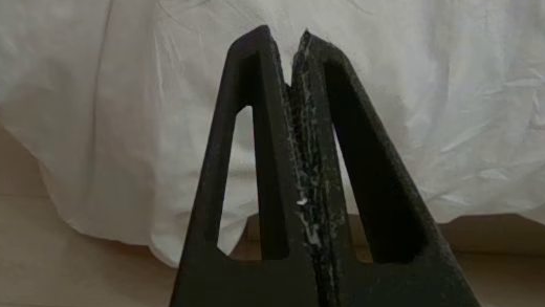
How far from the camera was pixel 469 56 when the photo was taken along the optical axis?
2.057ft

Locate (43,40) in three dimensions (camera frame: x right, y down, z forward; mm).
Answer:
(-244, -120, 699)

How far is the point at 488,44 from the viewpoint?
24.58 inches

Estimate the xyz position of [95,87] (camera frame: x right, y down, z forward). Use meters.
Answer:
(-0.190, -0.071, 0.712)

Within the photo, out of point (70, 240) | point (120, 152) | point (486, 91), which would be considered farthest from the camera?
point (70, 240)

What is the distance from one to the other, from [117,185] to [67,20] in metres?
0.204

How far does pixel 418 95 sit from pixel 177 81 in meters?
0.229

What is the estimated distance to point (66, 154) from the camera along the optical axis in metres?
0.806

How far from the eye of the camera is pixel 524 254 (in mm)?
1002

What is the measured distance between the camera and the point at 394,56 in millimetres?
624

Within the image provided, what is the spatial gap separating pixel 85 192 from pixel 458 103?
47.1 centimetres

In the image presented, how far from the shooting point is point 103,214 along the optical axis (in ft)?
2.859

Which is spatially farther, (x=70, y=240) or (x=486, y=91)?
(x=70, y=240)

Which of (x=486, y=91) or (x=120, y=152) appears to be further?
(x=120, y=152)

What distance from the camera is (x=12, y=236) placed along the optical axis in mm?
981

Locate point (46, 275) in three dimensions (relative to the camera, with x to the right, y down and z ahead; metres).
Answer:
(-0.312, 0.166, 0.935)

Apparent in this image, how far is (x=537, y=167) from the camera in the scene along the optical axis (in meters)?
0.643

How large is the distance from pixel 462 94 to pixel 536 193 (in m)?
0.122

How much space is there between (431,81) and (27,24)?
41.8cm

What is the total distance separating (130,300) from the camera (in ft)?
2.995

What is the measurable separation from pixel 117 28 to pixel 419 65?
29.6cm

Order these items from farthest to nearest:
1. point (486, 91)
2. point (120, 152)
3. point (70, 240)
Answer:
point (70, 240) > point (120, 152) > point (486, 91)
